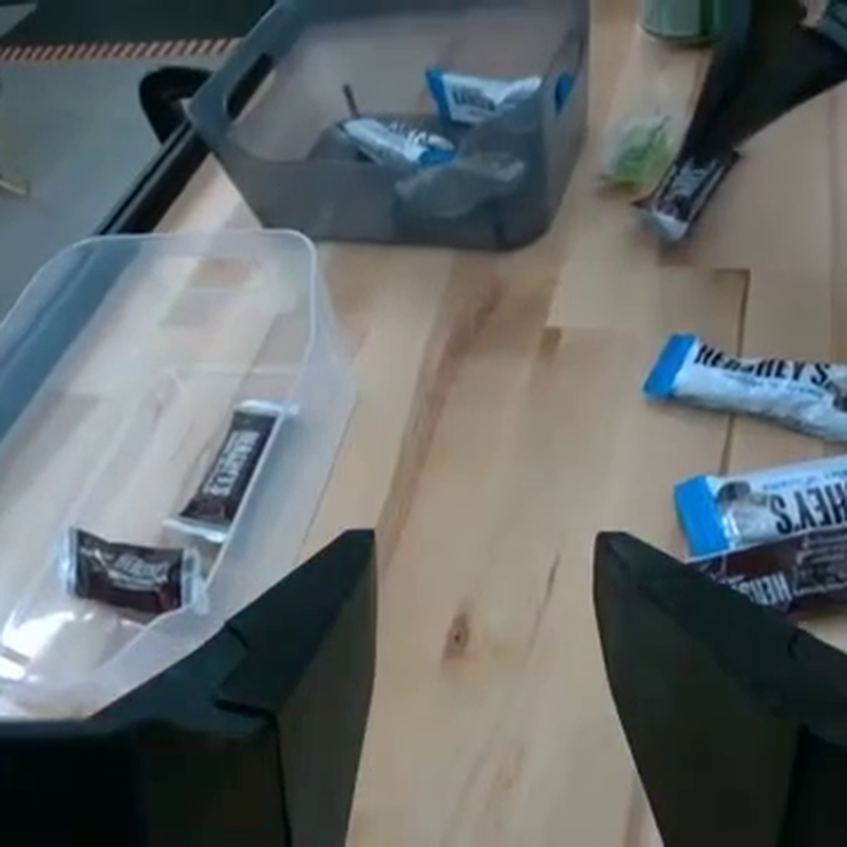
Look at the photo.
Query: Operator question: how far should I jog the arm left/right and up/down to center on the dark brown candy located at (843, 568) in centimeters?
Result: Right 12.8 cm and down 7.1 cm.
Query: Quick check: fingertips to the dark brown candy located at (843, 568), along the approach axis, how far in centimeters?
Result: 12.1 cm.
